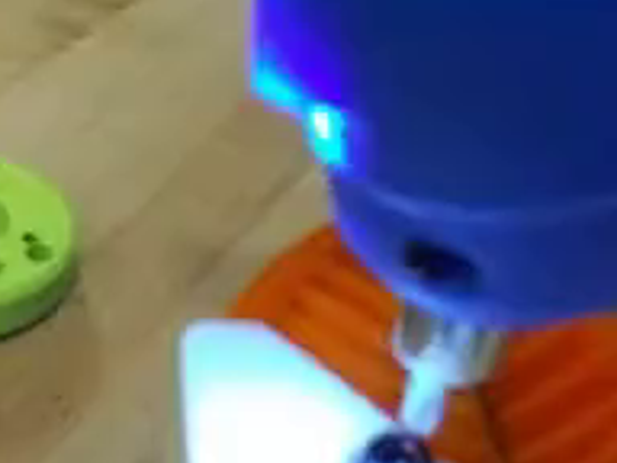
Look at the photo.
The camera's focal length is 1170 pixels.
- Measured from the camera, is the spot at column 8, row 226 farther than the spot at column 502, row 17? Write 1 for yes and 0 for no.
- 1
- How far from the camera would you say the spot at column 429, row 98 is? (Unit: cm)
- 11.1 centimetres
- Determine whether the spot at column 483, row 319 or the spot at column 101, row 271 is closer to the camera.
- the spot at column 483, row 319
- Camera-to-spot at column 396, row 107 range? (Unit: cm)
- 10.0 centimetres
- what is distance of the spot at column 290, row 85 to the camera
(Unit: cm)
- 9.8 centimetres
- How far do you reckon the spot at column 396, row 107 is from the spot at column 502, row 17? (Unit: cm)
- 1.2 centimetres
